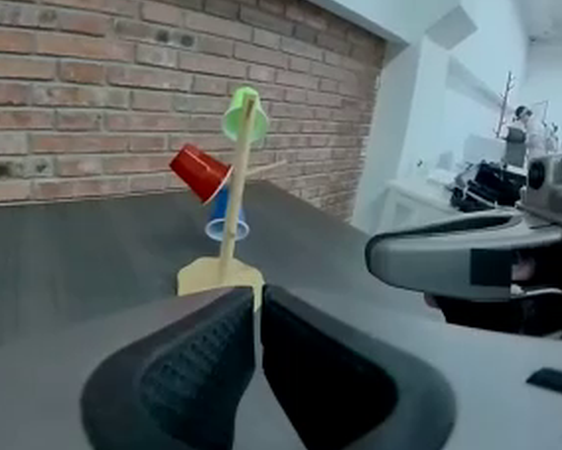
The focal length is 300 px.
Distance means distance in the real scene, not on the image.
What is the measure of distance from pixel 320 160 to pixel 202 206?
0.688m

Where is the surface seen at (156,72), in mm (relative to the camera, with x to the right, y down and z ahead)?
(-336, -397, 682)

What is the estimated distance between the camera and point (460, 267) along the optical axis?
14.3 cm

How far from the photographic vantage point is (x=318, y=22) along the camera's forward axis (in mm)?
973

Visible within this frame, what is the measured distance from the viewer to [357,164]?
1576 mm

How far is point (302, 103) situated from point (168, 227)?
0.727 m

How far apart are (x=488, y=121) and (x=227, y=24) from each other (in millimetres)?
3609

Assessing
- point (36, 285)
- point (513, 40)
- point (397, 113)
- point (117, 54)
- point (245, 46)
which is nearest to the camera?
point (36, 285)

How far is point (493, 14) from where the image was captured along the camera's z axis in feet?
6.885

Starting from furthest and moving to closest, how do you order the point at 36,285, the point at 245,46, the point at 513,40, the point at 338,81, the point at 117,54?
1. the point at 513,40
2. the point at 338,81
3. the point at 245,46
4. the point at 117,54
5. the point at 36,285

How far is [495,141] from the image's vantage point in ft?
7.590

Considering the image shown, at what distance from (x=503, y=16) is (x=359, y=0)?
2988mm

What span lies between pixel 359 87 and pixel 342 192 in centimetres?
54.9

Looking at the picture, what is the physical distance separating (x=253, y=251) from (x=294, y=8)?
846 millimetres

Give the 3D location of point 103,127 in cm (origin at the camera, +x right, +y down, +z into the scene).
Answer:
(-45.9, -23.2, 66.1)

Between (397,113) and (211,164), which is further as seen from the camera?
(397,113)

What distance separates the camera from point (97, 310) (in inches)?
16.84

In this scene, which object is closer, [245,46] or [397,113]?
[245,46]

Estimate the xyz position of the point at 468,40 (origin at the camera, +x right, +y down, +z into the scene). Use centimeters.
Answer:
(148.0, -130.5, 179.2)

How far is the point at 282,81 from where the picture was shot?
38.95 inches

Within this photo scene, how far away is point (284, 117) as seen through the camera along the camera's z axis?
1070 mm

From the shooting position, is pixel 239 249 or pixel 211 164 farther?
pixel 239 249

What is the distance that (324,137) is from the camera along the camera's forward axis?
128.3 cm
